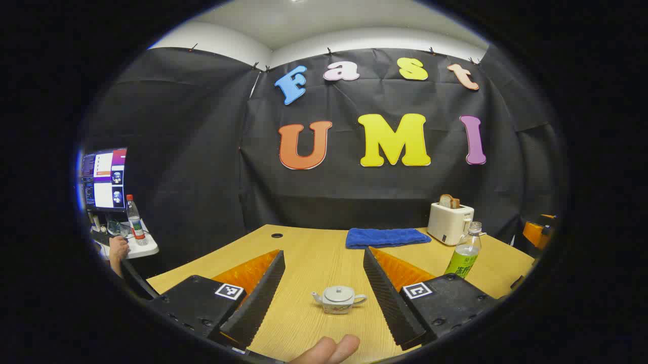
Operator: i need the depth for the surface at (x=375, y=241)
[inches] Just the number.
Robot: 21.9
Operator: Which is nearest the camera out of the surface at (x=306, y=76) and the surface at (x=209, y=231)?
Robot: surface at (x=209, y=231)
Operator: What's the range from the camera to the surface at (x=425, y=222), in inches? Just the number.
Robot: 26.3
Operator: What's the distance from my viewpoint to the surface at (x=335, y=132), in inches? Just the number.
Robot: 31.7
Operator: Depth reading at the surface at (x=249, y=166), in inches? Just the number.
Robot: 36.0
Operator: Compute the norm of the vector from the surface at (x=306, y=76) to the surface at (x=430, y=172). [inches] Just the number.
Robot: 40.6
